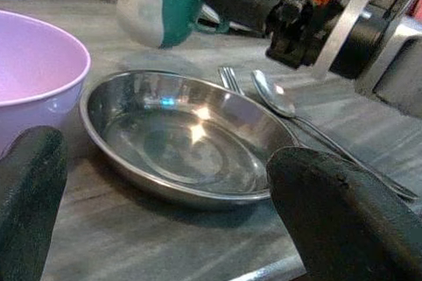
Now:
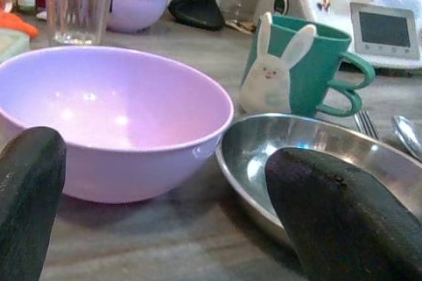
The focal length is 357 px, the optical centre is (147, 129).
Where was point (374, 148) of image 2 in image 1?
[227, 96]
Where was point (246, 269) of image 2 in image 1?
[108, 215]
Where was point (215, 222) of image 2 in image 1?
[82, 177]
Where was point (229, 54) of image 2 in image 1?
[115, 18]
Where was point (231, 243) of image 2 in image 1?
[96, 194]
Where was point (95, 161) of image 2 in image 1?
out of view
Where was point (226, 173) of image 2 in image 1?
[88, 128]
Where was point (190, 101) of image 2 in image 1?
[55, 61]
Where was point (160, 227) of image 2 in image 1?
hidden
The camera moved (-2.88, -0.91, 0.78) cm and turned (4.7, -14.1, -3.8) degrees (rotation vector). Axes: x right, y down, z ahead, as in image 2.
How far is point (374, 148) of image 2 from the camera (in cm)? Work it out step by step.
Match in image 1: (227, 96)
Lens distortion: small
Without the rotation = (227, 96) rotated by (-4.7, 14.1, 3.8) degrees = (328, 133)
Shift in x = 328 − 374 = -46 px
Pixels from centre = 328 − 147 = 181 px
Depth = (focal length × move right − pixels from centre × move ahead) / shift = (357 × (-2.88) − 181 × 0.78) / (-46) = (-1028.16 − 141.18) / (-46) = -1169.34 / (-46) = 25.4 cm
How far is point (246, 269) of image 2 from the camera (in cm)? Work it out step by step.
Match in image 1: (108, 215)
Lens distortion: small
Without the rotation = (108, 215) rotated by (-4.7, 14.1, 3.8) degrees = (190, 247)
Shift in x = 190 − 246 = -56 px
Pixels from centre = 190 − 147 = 43 px
Depth = (focal length × move right − pixels from centre × move ahead) / shift = (357 × (-2.88) − 43 × 0.78) / (-56) = (-1028.16 − 33.54) / (-56) = -1061.7 / (-56) = 19.0 cm
